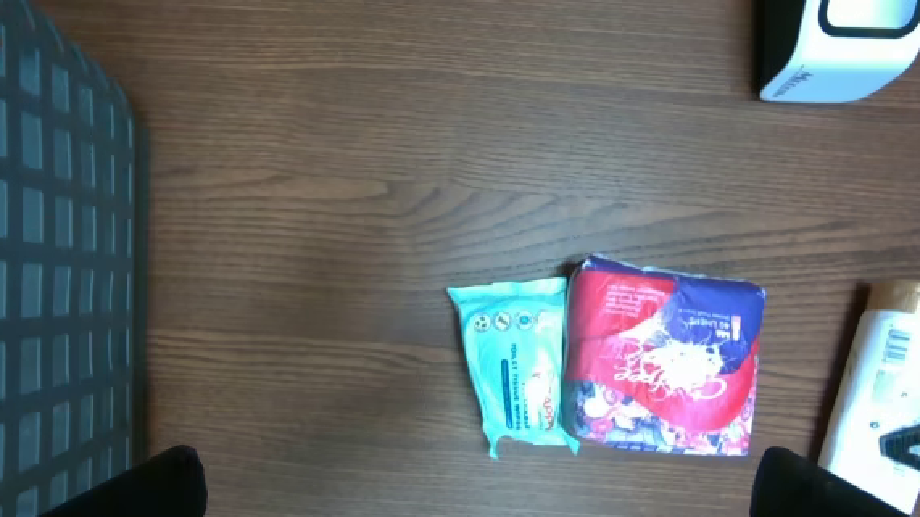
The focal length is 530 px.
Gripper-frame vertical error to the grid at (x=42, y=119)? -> 0.036 m up
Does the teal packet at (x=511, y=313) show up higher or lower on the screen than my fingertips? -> higher
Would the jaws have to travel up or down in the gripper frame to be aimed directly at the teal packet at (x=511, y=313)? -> down
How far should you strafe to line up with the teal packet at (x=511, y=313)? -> 0.030 m to the right
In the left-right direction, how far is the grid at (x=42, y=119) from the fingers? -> 0.213 m to the left
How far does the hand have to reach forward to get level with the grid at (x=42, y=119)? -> 0.199 m
